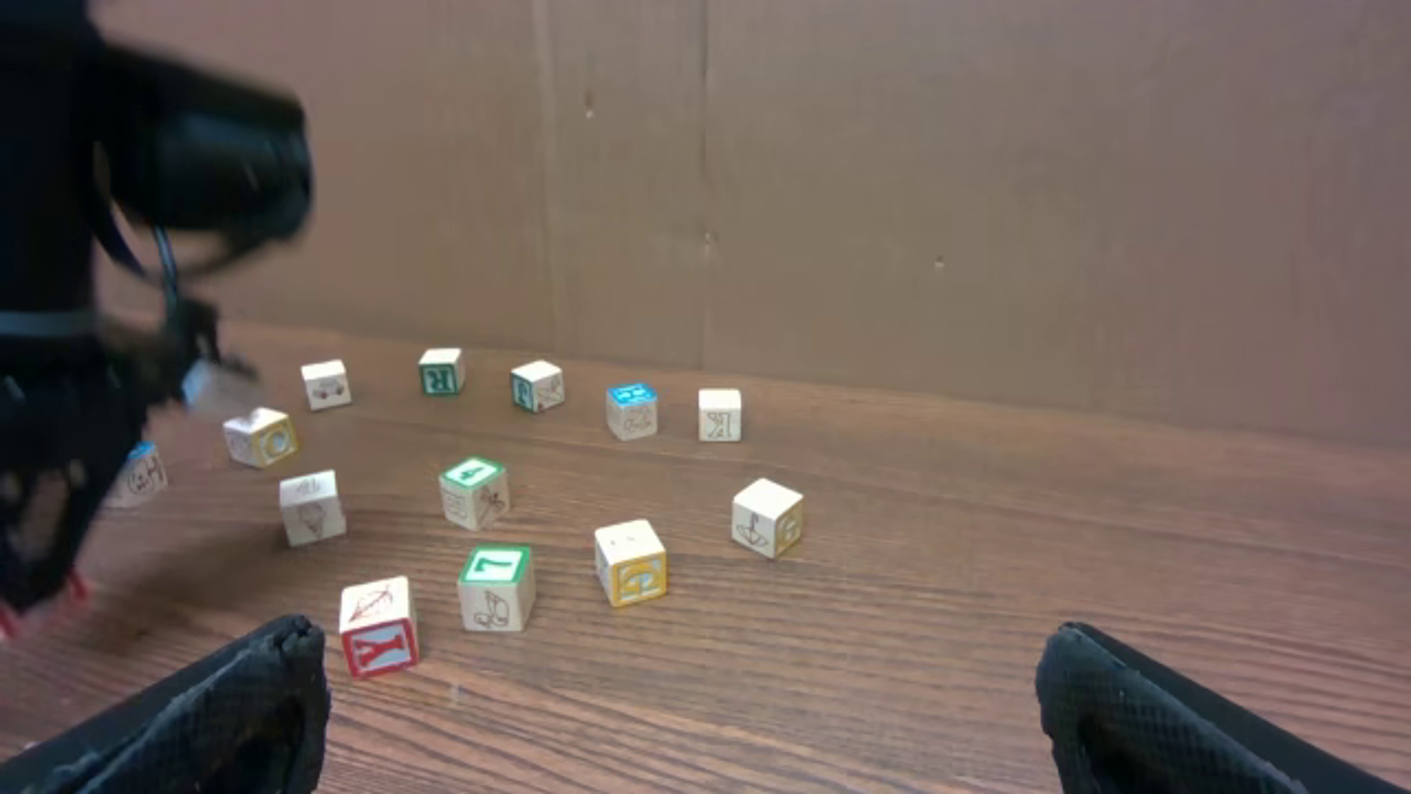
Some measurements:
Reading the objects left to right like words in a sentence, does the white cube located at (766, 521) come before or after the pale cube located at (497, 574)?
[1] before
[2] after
[2]
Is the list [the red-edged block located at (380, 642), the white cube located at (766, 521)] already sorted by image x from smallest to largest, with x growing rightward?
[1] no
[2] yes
[2]
